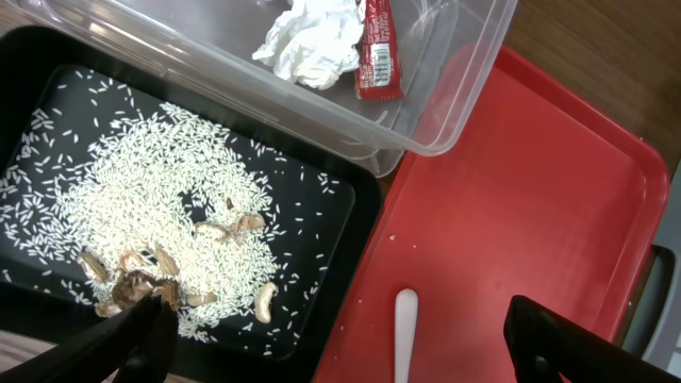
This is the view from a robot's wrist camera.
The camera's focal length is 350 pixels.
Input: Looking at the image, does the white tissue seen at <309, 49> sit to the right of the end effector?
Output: nope
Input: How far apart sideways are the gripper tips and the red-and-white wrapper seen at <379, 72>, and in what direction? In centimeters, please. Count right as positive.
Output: 3.1
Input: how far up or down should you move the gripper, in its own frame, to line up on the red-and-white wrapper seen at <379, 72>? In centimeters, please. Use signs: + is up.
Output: 3.6
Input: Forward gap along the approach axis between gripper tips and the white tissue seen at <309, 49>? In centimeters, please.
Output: 21.0
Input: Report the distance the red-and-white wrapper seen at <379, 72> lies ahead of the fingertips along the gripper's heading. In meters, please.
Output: 0.224
